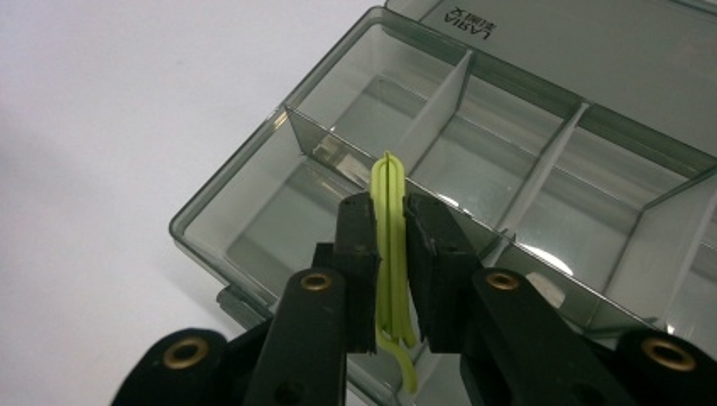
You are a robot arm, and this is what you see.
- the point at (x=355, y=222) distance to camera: 84 mm
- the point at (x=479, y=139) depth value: 179 mm
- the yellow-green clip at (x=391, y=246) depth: 94 mm
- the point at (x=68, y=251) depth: 171 mm
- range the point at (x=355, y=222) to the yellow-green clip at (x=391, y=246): 15 mm
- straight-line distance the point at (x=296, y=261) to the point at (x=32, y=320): 118 mm
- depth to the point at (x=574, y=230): 160 mm
